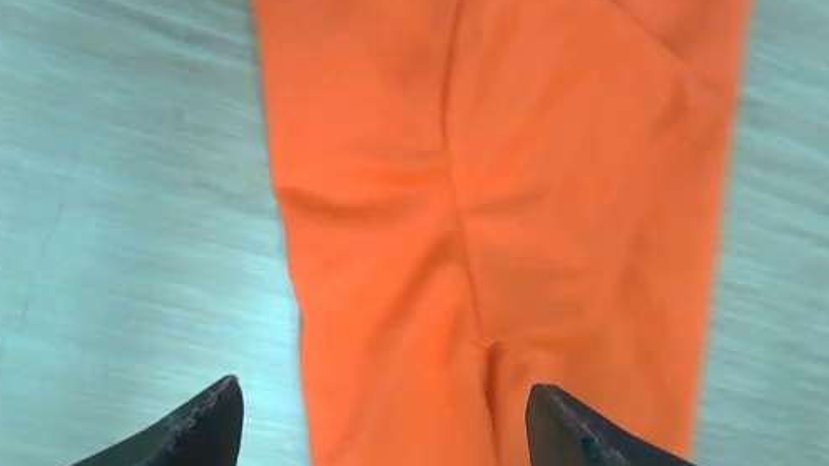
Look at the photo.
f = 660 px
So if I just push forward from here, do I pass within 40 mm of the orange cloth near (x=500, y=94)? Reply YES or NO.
NO
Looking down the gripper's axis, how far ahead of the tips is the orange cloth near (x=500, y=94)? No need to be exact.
18 cm
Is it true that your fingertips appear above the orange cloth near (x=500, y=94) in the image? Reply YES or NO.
NO
